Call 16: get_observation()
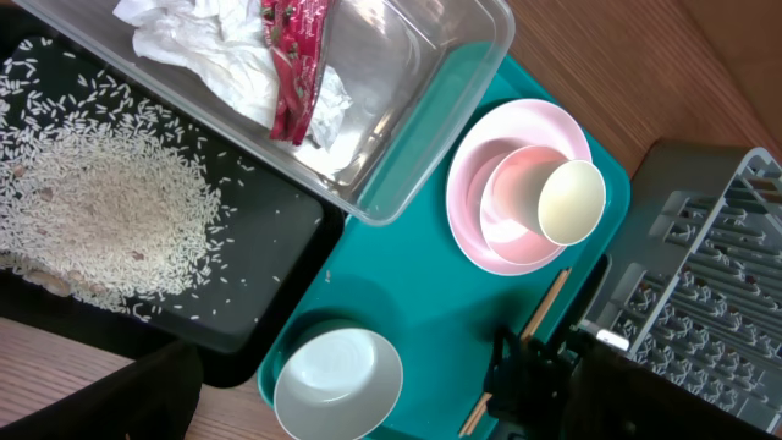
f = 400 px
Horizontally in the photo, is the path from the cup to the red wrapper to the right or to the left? left
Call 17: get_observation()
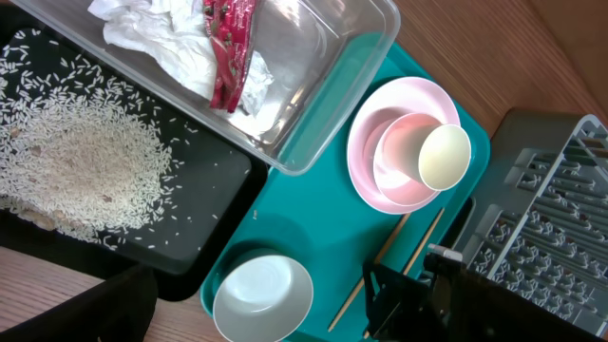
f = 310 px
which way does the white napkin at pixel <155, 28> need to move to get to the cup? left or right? right
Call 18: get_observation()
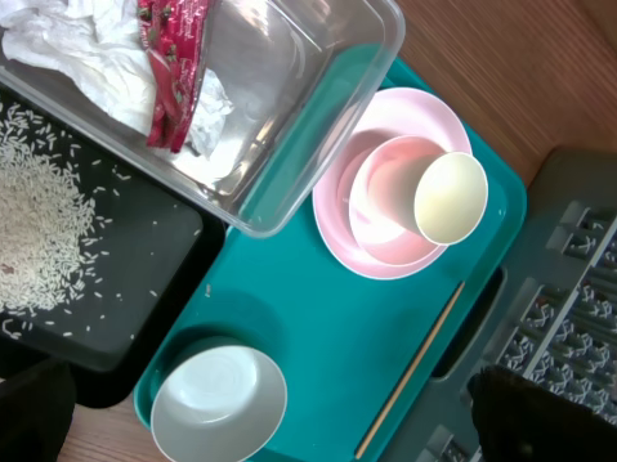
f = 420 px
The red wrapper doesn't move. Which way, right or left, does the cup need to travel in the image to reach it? left
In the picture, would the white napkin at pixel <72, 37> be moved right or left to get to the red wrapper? right
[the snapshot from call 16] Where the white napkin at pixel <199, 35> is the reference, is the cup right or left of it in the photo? right
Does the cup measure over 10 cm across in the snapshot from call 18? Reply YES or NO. NO.
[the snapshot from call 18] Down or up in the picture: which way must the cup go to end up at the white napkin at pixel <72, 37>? up
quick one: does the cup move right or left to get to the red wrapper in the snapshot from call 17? left
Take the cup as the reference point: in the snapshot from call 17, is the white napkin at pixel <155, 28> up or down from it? up
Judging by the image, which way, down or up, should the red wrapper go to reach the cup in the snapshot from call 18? down
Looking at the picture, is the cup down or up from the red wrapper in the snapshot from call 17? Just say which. down
